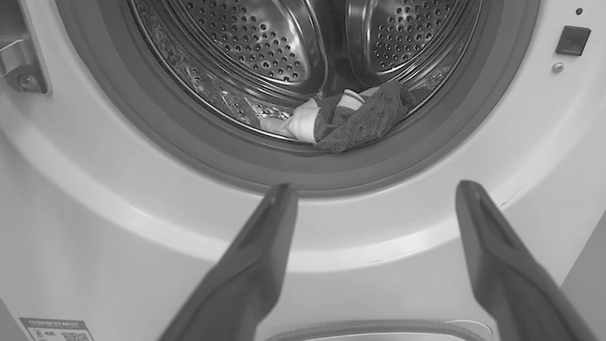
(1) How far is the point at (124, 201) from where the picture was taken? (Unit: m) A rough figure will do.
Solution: 0.39
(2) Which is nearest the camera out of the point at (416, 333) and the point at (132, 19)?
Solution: point at (132, 19)
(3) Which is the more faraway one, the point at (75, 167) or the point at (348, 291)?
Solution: point at (348, 291)
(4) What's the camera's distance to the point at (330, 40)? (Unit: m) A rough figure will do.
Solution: 0.66
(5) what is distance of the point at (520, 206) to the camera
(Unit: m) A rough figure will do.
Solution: 0.35
